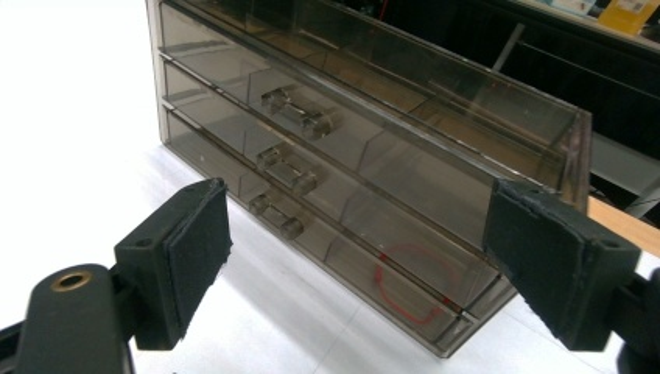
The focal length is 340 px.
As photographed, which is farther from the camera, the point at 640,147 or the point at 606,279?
the point at 640,147

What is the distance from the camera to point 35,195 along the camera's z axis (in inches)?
7.57

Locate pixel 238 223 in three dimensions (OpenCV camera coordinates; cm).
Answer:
(-5.6, 2.3, 21.0)

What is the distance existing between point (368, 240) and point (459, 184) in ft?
0.19

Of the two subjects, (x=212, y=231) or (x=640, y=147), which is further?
(x=640, y=147)

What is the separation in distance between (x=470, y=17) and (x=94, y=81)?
1272 mm

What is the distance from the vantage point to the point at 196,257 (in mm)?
79

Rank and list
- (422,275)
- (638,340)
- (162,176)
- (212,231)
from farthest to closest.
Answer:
(162,176) > (422,275) > (212,231) > (638,340)

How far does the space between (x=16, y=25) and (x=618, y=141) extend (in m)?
1.71

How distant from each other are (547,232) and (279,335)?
13.1cm

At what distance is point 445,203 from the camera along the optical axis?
136 mm

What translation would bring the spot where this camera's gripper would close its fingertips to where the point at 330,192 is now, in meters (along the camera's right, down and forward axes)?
(-0.008, -0.004, 0.058)

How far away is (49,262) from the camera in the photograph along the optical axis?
165 mm

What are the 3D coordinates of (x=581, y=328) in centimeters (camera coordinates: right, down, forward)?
(5.1, 2.9, 6.8)

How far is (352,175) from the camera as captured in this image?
158 mm

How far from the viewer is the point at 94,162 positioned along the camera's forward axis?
221 mm

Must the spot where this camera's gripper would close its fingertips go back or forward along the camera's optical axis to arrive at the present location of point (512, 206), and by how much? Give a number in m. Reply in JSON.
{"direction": "back", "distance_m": 0.026}

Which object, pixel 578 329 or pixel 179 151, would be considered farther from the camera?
pixel 179 151

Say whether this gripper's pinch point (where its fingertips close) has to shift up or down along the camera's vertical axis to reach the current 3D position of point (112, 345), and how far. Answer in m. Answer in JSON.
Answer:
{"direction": "down", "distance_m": 0.016}

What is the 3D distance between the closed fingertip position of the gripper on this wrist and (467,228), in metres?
0.05

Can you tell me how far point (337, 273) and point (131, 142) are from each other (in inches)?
6.92

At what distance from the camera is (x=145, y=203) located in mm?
205

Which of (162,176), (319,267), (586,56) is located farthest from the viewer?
(586,56)

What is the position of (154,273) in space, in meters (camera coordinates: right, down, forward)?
(-0.034, 0.017, 0.065)

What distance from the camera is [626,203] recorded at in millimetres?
1324

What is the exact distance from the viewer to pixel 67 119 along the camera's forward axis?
0.25 m

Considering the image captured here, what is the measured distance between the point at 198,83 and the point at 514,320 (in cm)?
23.3
